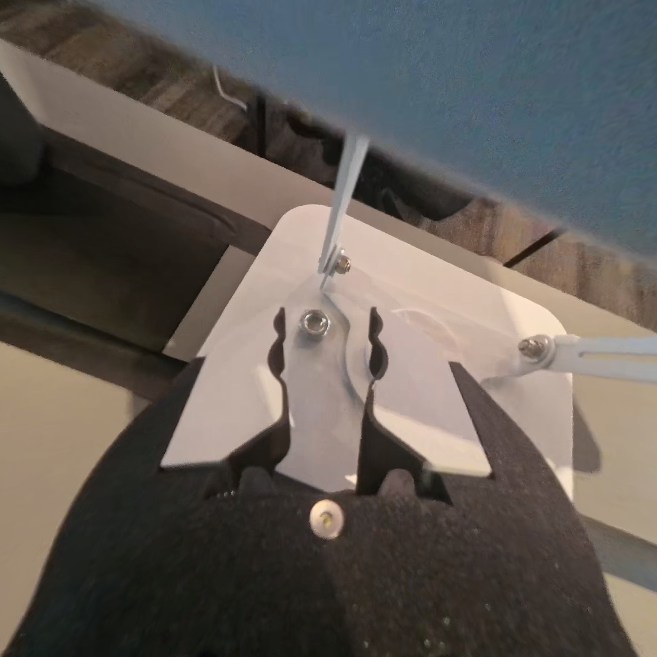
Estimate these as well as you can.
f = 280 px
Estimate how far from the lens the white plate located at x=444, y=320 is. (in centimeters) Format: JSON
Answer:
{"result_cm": 18.2}
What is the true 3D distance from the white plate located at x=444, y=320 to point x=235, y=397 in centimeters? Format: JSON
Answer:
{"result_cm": 14.9}
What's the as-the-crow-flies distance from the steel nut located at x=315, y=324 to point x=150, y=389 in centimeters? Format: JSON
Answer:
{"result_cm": 9.2}
